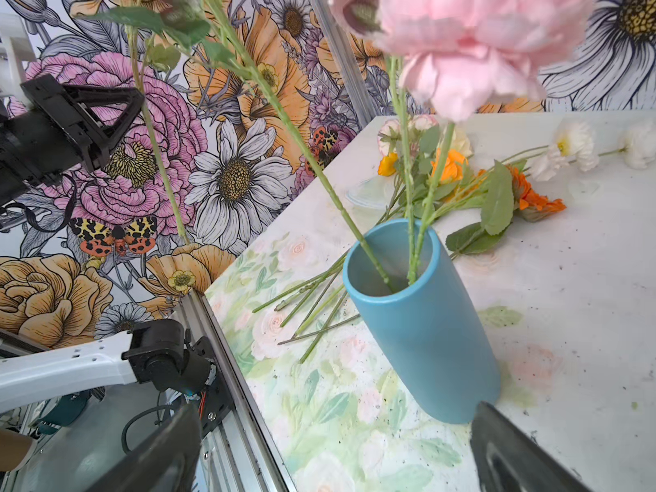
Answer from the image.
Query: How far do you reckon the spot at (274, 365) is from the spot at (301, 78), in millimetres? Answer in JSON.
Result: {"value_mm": 692}
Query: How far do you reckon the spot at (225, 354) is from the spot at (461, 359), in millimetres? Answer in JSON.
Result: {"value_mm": 466}
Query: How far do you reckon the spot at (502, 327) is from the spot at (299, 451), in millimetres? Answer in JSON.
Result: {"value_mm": 296}
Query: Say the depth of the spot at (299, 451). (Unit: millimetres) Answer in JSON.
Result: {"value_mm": 350}
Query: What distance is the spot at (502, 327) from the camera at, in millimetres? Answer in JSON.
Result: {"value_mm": 322}
